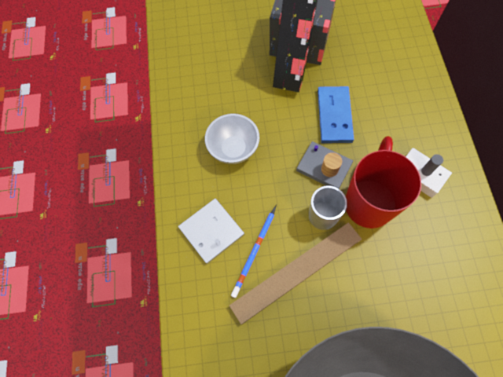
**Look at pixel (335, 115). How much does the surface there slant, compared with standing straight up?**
approximately 90 deg

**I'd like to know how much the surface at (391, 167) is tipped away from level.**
approximately 87 deg

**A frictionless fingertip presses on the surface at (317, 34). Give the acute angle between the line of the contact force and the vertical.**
approximately 90 deg

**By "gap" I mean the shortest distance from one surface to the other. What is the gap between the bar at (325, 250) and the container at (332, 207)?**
approximately 8 mm

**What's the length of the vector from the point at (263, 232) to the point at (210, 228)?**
approximately 77 mm

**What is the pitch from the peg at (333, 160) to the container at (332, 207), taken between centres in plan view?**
approximately 72 mm

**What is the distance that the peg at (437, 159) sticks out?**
approximately 41 mm

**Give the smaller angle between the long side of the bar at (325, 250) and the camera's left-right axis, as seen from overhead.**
approximately 34 deg

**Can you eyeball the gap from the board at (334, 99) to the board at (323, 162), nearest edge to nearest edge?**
approximately 9 mm

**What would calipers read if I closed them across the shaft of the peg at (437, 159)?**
approximately 16 mm

